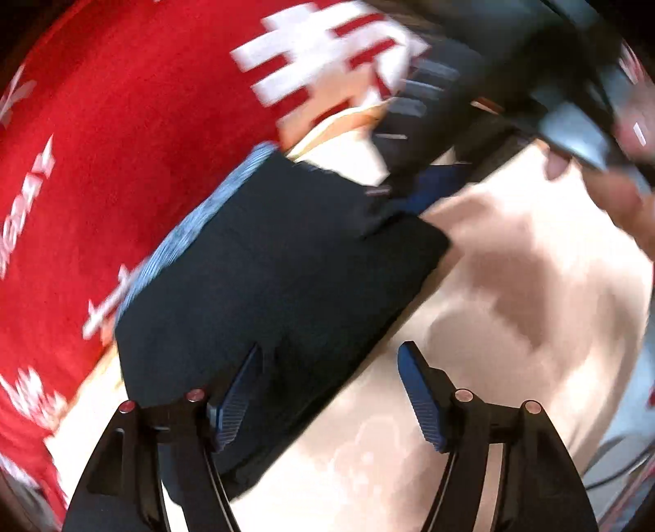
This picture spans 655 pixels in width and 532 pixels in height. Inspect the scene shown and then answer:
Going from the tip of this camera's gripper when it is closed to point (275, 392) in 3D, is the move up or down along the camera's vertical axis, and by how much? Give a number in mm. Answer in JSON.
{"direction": "down", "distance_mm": 43}

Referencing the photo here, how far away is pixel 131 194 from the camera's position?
18.2 cm

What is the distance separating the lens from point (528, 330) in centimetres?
14.5

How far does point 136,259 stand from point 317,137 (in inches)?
9.82

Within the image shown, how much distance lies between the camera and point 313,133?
265 millimetres

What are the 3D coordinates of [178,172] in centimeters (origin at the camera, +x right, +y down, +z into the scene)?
(-15.2, -10.8, 20.6)

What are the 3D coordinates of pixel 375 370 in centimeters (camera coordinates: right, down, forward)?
(3.1, 6.3, 16.1)

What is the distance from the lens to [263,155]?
0.25 metres

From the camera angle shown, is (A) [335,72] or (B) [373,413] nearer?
(B) [373,413]

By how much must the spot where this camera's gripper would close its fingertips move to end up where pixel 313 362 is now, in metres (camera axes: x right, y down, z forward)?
(-0.011, 0.022, 0.032)

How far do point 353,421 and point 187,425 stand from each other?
4.71 inches

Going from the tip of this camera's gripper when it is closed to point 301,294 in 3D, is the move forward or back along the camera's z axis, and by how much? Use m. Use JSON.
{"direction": "forward", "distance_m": 0.050}

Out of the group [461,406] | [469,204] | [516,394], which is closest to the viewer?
[461,406]

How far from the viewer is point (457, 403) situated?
7.0 cm

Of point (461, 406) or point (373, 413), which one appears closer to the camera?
point (461, 406)

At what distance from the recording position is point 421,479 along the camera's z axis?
12.3 centimetres

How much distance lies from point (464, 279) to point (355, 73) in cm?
28.4

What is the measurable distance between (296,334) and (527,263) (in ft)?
0.64

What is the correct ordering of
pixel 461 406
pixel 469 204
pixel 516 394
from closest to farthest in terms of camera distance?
1. pixel 461 406
2. pixel 516 394
3. pixel 469 204

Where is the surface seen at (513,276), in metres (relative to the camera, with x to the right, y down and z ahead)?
(0.147, -0.001, 0.163)

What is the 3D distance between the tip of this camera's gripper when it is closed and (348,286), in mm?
56

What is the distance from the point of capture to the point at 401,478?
0.415 feet

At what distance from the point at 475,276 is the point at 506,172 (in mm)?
137

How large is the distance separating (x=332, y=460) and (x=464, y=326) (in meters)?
0.13

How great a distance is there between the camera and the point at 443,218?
19.6cm

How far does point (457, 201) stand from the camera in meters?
0.20
